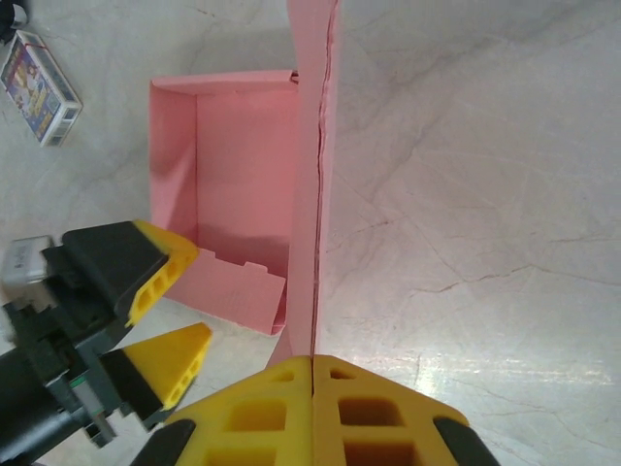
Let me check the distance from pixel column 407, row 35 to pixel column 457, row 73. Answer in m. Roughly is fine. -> Approx. 0.04m.
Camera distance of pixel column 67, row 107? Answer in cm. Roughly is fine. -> Approx. 34cm.
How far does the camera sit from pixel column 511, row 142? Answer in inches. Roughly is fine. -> Approx. 8in.
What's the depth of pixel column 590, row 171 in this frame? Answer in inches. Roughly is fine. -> Approx. 7in.
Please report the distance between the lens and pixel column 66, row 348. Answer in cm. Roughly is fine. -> Approx. 18cm.
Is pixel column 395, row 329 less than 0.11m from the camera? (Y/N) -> N.
